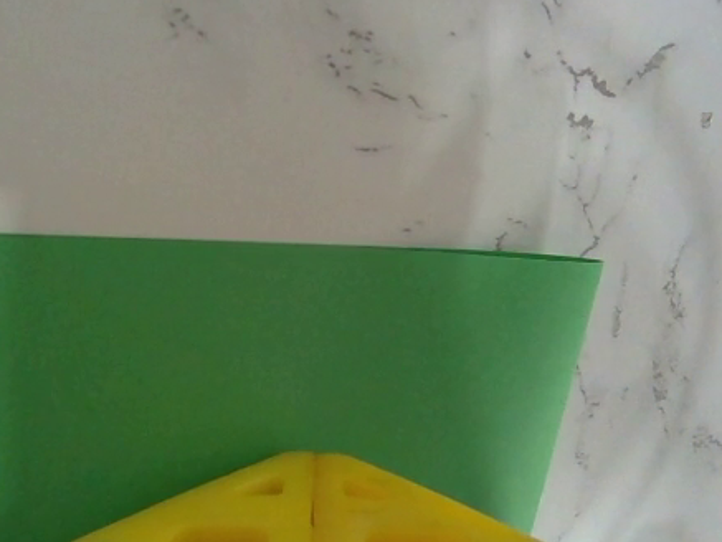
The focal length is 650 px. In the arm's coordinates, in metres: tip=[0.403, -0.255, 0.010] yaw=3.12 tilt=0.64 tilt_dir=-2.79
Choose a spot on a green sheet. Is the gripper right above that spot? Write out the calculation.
Green sheet: at (116, 372)
Spot straight below the gripper: (313, 489)
Gap right in the image ≈ -0.028 m
Gap up in the image ≈ 0.026 m
Image right, in the arm's axes = (cos(yaw), sin(yaw)) = (cos(3.12), sin(3.12)) = (-1.000, 0.022)
Image up, in the arm's axes = (-sin(yaw), cos(yaw)) = (-0.022, -1.000)
Move = gap right * image right + gap up * image up = -0.028 * (-1.000, 0.022) + 0.026 * (-0.022, -1.000) = (0.027, -0.027) m
New position = tip + move = (0.403, -0.255) + (0.027, -0.027) = (0.430, -0.282) m
Length of the move = sqrt(0.027^2 + (-0.027)^2) = 0.038 m
Lined up (within 0.02 m)? 0.038 >= 0.02, so no
